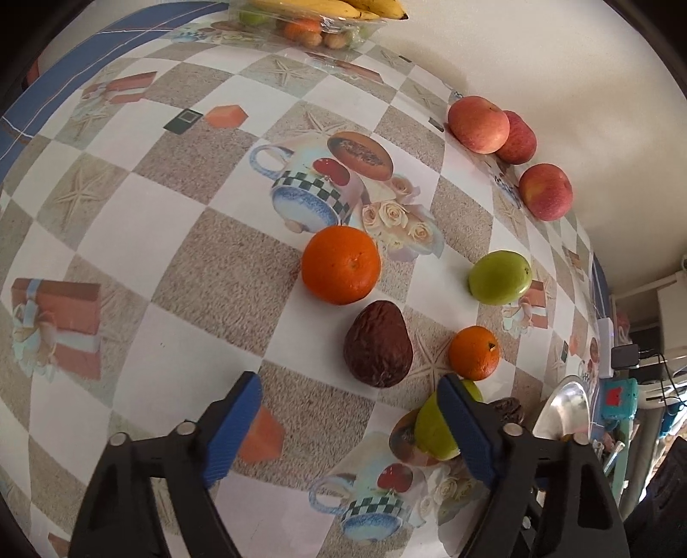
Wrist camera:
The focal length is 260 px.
the dark wrinkled fruit at column 378, row 349 - width: 3.3 cm.
the small orange at column 339, row 262 grip opening: 3.8 cm.
the dark wrinkled fruit at column 378, row 349 z distance from camera: 11.7 cm.
the small orange at column 339, row 262 distance to camera: 11.7 cm.
